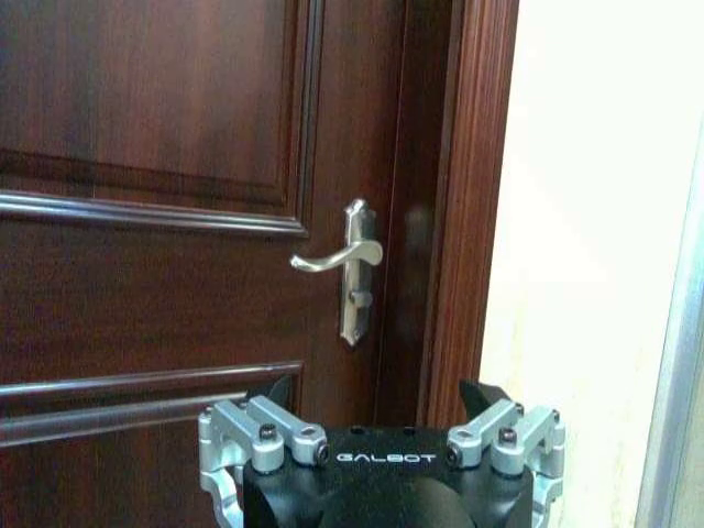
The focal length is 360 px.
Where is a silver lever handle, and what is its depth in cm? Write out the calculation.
Position in the image: (365, 250)
Edges: (290, 262), (382, 251)
Size in pixels = √((382 − 290)² + (262 − 251)²) = 93 px
True size ≈ 11.7 cm
Depth = focal length × true size ÷ size in pixels = 360 × 11.7 ÷ 93 = 45.3 cm
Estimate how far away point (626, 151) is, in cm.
55.9
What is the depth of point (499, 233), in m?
0.469
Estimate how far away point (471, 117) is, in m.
0.405
